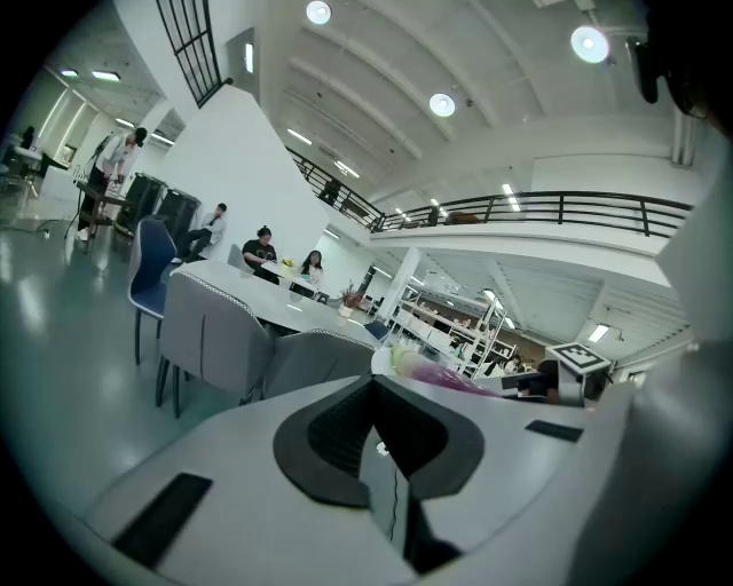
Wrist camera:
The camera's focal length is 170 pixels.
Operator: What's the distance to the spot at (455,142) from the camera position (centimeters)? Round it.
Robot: 425 centimeters, roughly.
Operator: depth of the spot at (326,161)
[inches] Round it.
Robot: Depth: 268 inches.
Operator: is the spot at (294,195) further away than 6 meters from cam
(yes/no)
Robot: no
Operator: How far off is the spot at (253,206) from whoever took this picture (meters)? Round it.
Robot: The camera is 2.85 meters from the spot at (253,206).
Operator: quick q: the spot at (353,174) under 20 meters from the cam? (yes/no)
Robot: yes
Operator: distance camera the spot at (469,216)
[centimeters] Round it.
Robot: It's about 325 centimeters away.
